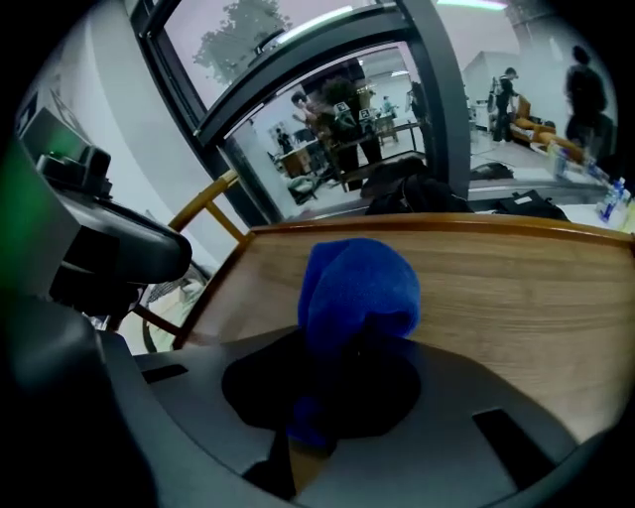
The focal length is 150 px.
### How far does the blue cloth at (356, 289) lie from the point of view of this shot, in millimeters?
Roughly 79 mm from the viewpoint.

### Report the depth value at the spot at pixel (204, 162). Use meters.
Looks like 0.511 m.

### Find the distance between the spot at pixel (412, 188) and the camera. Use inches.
Looks like 15.4 in.

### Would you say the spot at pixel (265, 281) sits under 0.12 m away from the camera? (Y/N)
N

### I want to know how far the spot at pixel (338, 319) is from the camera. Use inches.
About 3.0 in.

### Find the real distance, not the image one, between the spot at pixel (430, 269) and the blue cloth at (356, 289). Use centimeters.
roughly 7.3 cm

